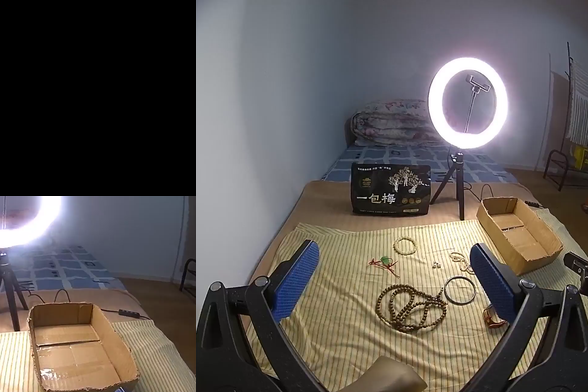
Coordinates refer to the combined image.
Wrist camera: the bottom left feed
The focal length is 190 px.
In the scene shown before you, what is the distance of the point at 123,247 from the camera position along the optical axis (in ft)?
6.247

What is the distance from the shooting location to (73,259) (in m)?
1.218

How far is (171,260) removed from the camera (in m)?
2.093

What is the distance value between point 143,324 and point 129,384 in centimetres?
29.5

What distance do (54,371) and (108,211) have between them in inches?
66.01

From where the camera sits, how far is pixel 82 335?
459 mm

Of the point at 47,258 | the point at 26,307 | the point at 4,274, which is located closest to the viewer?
the point at 4,274

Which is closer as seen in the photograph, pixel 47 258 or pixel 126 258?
pixel 47 258

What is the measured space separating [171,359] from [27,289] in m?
0.574

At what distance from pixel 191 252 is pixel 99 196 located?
4.031ft

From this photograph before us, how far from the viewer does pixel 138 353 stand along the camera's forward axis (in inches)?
17.24

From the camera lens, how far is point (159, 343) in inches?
19.35

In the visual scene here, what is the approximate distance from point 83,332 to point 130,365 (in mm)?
172

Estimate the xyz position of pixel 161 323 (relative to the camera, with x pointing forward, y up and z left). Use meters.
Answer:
(1.318, -0.183, -0.464)

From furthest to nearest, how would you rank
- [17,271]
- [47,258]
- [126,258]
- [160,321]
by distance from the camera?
[126,258] > [160,321] > [47,258] > [17,271]

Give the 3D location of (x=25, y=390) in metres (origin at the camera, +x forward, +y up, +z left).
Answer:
(0.291, -0.170, 0.122)

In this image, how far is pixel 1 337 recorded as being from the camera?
410mm

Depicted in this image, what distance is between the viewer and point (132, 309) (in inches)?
26.01

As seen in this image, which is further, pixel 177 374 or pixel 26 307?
pixel 26 307

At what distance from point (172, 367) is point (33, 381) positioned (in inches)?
12.69

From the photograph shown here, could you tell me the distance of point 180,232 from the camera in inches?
77.89

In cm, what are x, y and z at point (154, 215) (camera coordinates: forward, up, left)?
(183.7, 81.8, -63.2)

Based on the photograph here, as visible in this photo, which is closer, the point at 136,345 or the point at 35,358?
the point at 35,358
